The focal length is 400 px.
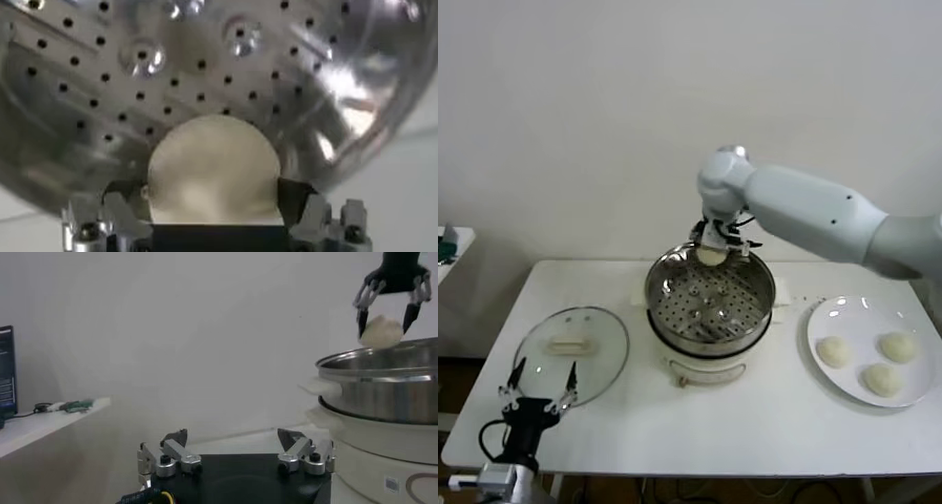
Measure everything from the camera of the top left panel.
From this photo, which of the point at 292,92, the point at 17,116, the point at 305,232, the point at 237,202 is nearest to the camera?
the point at 305,232

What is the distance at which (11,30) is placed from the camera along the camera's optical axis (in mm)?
239

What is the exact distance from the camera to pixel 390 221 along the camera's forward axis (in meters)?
0.469

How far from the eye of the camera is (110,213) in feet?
0.539

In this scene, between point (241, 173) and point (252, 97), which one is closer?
point (241, 173)

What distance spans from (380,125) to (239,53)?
0.329 feet

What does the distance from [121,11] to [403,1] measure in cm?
17.4

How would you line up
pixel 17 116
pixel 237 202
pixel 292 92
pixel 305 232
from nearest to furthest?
1. pixel 305 232
2. pixel 237 202
3. pixel 17 116
4. pixel 292 92

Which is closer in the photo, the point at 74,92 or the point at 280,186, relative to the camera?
the point at 280,186

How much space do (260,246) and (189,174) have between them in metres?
0.070

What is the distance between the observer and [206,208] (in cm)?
21.5

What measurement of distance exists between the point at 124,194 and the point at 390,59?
0.182 meters

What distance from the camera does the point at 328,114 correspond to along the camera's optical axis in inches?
11.02

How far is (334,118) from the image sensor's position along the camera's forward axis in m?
0.276

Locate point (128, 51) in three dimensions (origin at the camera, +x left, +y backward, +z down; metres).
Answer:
(0.061, -0.263, -0.050)

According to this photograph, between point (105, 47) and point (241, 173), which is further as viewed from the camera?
point (105, 47)

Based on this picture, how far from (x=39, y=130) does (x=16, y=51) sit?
2.08 inches

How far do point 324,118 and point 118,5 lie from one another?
15.8cm

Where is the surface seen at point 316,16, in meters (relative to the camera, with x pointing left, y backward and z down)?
(-0.065, -0.270, -0.074)

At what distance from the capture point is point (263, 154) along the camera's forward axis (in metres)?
0.231

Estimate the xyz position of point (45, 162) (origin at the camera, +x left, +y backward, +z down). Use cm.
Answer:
(11.1, -25.1, 2.3)

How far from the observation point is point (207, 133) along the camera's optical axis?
22.6 centimetres

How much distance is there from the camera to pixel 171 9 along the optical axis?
254 mm
